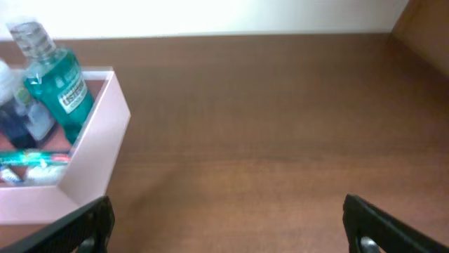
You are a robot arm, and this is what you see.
Relative to the jaws, the side-to-side position of the blue mouthwash bottle at (53, 81) is 206 mm left.
The axial distance from the jaws to the blue mouthwash bottle at (53, 81) is 197 mm.
In the gripper frame, the vertical correction needed to align with the blue mouthwash bottle at (53, 81) is 7 mm up.
